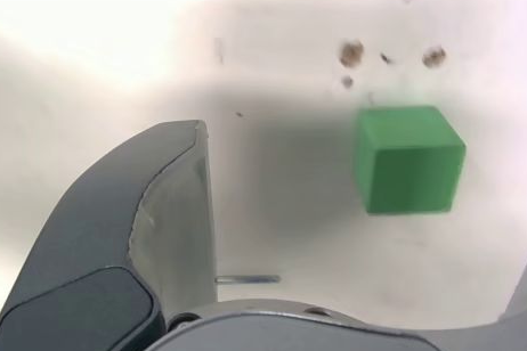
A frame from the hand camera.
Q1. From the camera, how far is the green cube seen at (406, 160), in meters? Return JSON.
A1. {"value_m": 0.21}

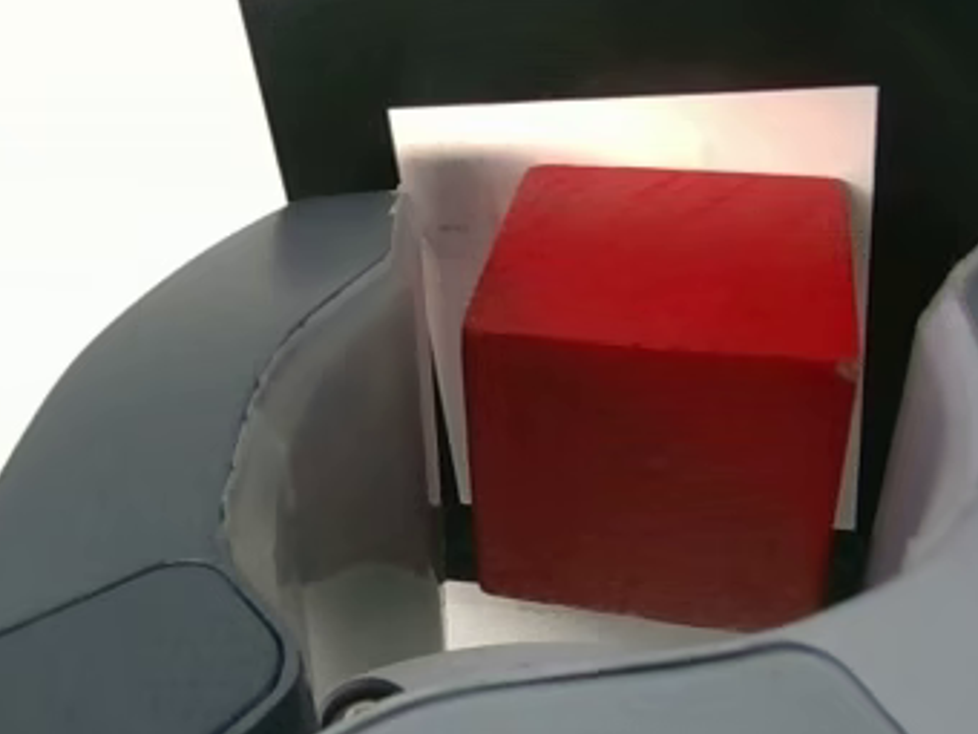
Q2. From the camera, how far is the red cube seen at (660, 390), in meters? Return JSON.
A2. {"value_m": 0.12}

